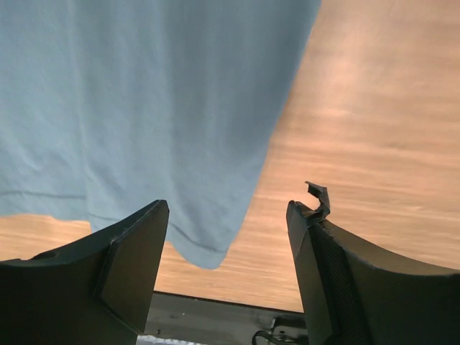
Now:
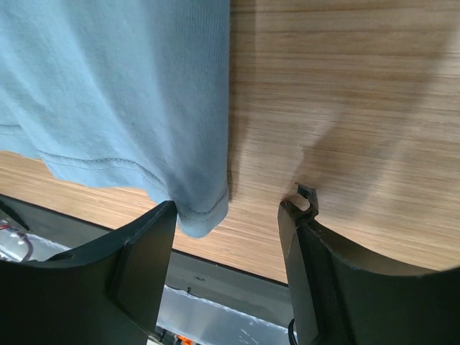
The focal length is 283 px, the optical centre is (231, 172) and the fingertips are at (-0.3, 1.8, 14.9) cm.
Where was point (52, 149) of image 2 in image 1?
[110, 214]
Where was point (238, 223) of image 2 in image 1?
[228, 260]
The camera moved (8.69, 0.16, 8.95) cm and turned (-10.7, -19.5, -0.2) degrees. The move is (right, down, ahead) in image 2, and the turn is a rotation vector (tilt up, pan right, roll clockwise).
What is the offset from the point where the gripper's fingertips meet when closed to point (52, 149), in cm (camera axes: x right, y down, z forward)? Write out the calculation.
Match in image 1: (110, 214)
Lens distortion: small
With the camera's turn undone = (110, 214) rotated by (10.7, 19.5, 0.2) degrees = (214, 159)
Parallax in x = 214 − 52 = 162 px
Pixels from centre = 214 − 231 = -17 px
Depth = (focal length × move right − pixels from centre × move ahead) ÷ parallax = (283 × 8.69 − (-17) × 8.95) ÷ 162 = (2459.27 − (-152.15)) ÷ 162 = 2611.42 ÷ 162 = 16.1 cm
Right of the camera = (x − centre x) × depth ÷ focal length = (52 − 231) × 16.1 ÷ 283 = -10.2 cm
Down from the camera = (y − centre y) × depth ÷ focal length = (149 − 172) × 16.1 ÷ 283 = -1.3 cm
Offset = (right, down, depth) − fingertips = (-10.2, -1.3, 16.1) − (-0.3, 1.8, 14.9) = (-9.9, -3.1, 1.2) cm
Would closing now pinch that exact spot? no
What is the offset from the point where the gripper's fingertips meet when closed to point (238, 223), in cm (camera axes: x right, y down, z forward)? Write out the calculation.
Match in image 1: (228, 260)
Lens distortion: small
With the camera's turn undone = (228, 260) rotated by (10.7, 19.5, 0.2) degrees = (326, 208)
Parallax in x = 326 − 238 = 88 px
Pixels from centre = 326 − 231 = 95 px
Depth = (focal length × move right − pixels from centre × move ahead) ÷ parallax = (283 × 8.69 − 95 × 8.95) ÷ 88 = (2459.27 − 850.25) ÷ 88 = 1609.02 ÷ 88 = 18.3 cm
Right of the camera = (x − centre x) × depth ÷ focal length = (238 − 231) × 18.3 ÷ 283 = 0.5 cm
Down from the camera = (y − centre y) × depth ÷ focal length = (223 − 172) × 18.3 ÷ 283 = 3.3 cm
Offset = (right, down, depth) − fingertips = (0.5, 3.3, 18.3) − (-0.3, 1.8, 14.9) = (0.8, 1.5, 3.4) cm
Would closing now pinch that exact spot? no
